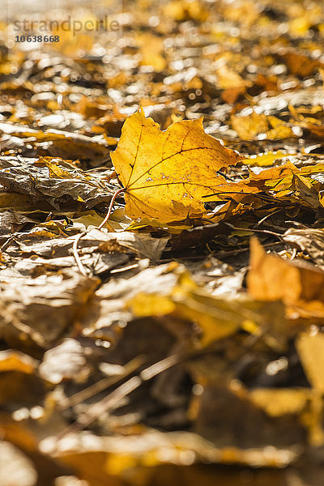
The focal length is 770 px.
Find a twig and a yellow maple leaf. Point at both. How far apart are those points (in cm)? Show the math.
Twig: at (121, 393), depth ≈ 41.5 cm
Yellow maple leaf: at (168, 167), depth ≈ 56.0 cm
Offset across the image ≈ 13.8 cm
Depth offset = 56.0 - 41.5 = 14.5 cm
Distance = sqrt(offset across the image^2 + depth offset^2) = sqrt(13.8^2 + 14.5^2) = 20.0 cm
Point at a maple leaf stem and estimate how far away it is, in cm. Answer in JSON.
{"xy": [110, 207], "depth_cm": 57.4}
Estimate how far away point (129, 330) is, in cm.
44.1
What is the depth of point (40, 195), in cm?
63.3
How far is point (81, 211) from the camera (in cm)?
63.6
